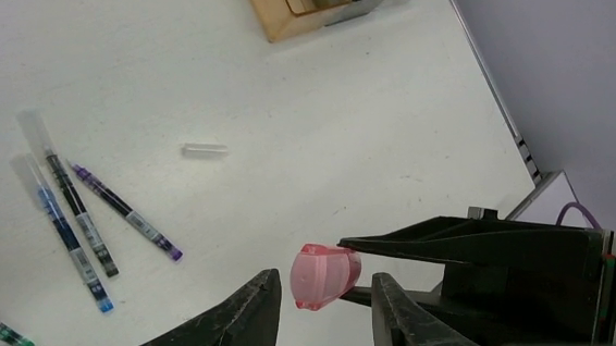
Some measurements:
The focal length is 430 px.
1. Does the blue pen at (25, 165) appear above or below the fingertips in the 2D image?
Above.
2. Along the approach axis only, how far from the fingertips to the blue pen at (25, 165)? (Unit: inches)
Roughly 6.8 in.
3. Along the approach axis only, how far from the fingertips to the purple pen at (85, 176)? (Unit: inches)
Roughly 7.1 in.
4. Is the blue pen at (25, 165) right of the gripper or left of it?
Left.
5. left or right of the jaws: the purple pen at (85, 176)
Left.
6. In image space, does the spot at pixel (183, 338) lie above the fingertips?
No.
